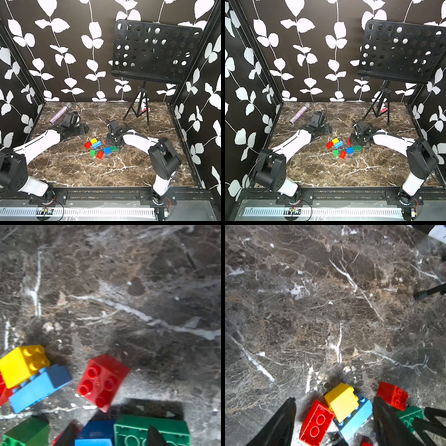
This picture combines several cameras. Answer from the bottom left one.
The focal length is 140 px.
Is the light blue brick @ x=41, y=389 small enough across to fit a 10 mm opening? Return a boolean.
False
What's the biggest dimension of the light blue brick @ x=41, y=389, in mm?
72
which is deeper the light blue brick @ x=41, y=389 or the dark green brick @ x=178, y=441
light blue brick
